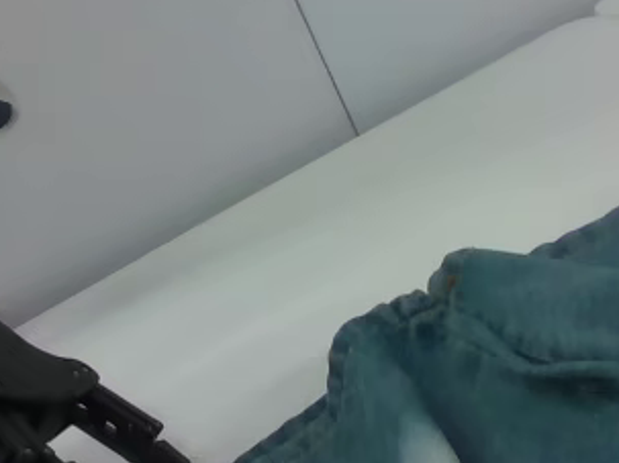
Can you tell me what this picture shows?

A crumpled blue-green denim garment lies on a white surface beside pale panels, with part of a black gripper at the lower left.

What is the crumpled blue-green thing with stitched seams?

A denim garment.

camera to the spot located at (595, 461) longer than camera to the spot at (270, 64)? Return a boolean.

False

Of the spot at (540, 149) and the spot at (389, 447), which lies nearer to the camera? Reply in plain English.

Weighing the spot at (540, 149) against the spot at (389, 447) for camera distance, the nearer is the spot at (389, 447).

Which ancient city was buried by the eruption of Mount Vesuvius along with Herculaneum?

Pompeii.

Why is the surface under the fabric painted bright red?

It isn't red; it's white.

